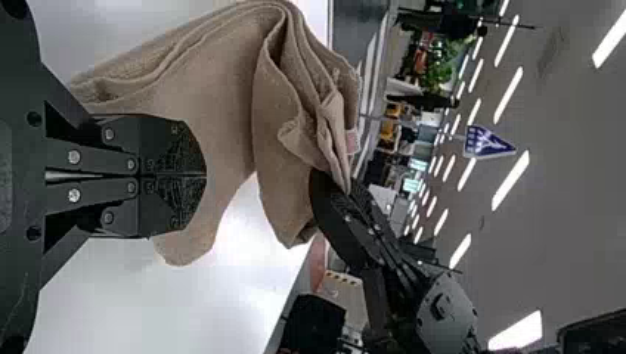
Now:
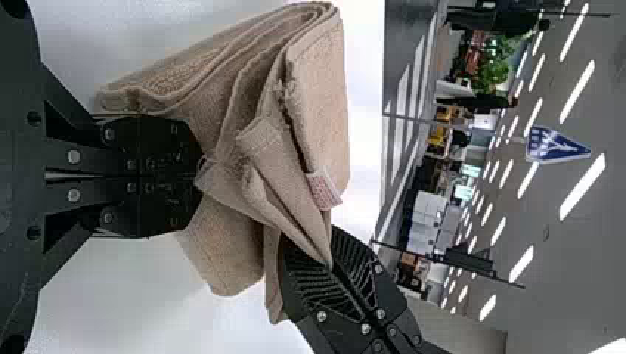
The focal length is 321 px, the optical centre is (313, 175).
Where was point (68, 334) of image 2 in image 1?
hidden
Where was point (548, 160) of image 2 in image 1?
[483, 155]
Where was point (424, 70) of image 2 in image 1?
[375, 67]
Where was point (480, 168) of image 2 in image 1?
[426, 163]
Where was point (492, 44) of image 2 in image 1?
[438, 46]
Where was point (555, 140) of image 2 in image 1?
[488, 138]
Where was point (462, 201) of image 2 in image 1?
[410, 194]
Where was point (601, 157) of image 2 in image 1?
[526, 153]
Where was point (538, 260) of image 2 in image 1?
[474, 247]
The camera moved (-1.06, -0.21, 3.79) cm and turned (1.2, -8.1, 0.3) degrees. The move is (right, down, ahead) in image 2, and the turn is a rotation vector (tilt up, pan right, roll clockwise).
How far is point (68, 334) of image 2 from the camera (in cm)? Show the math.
Match in image 1: hidden, so can't triangulate
Depth: about 16.4 cm
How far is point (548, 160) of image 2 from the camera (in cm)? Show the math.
Match in image 1: (483, 155)
Lens distortion: small
With the camera's turn undone = (483, 155) rotated by (-1.2, 8.1, -0.3) degrees = (546, 159)
Disparity in x = 546 - 548 = -2 px, too small to triangulate
Depth: about 282.3 cm
